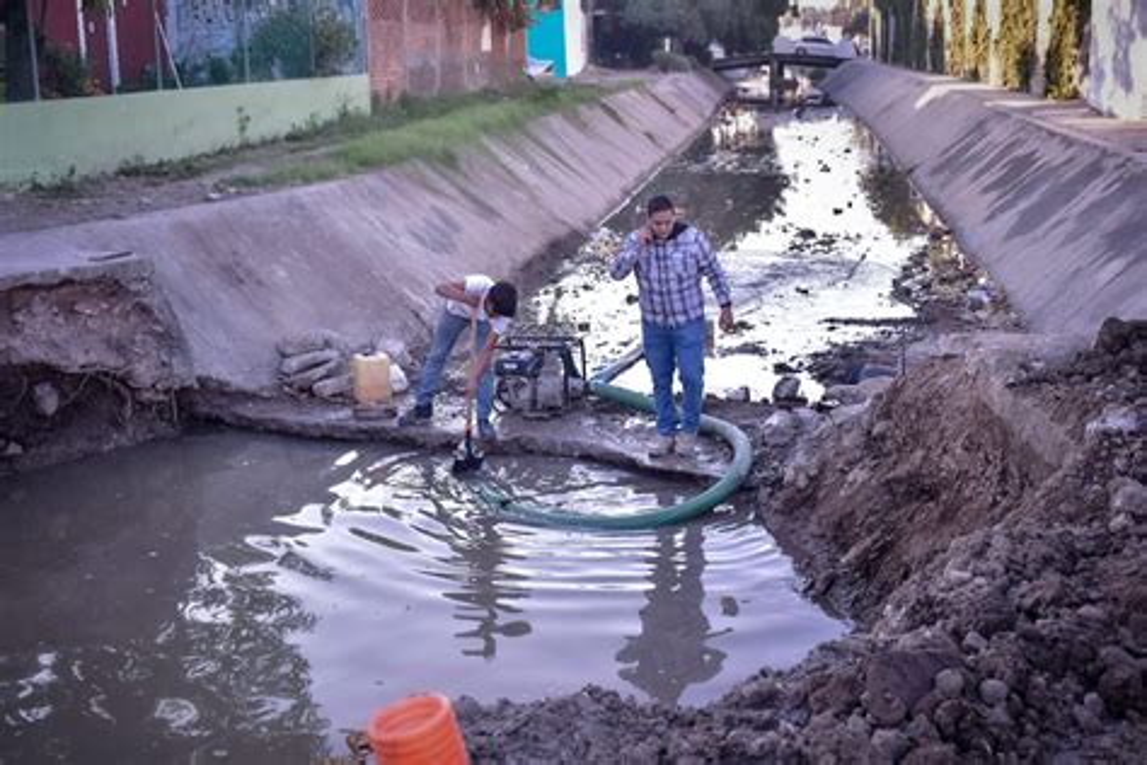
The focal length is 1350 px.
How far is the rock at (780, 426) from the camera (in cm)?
1102.7
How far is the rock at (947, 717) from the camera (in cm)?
510.2
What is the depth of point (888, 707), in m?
5.236
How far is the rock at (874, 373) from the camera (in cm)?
1299.2
